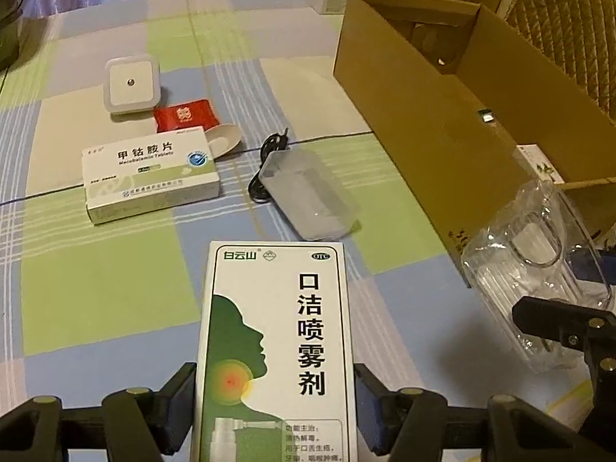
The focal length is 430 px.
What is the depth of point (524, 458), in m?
0.063
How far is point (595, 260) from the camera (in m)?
0.182
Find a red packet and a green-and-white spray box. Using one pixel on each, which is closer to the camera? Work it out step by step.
Red packet: pixel (197, 113), depth: about 42.5 cm
Green-and-white spray box: pixel (276, 414), depth: about 13.4 cm
Compare the depths: 13.4 < 42.5
Closer: green-and-white spray box
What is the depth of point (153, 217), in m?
0.370
